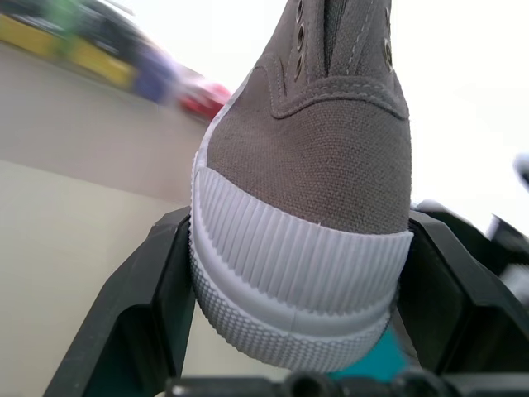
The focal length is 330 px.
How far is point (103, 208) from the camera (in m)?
0.253
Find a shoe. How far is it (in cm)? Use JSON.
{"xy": [302, 178], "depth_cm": 6.7}
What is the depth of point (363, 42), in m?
0.072
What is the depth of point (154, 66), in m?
0.388
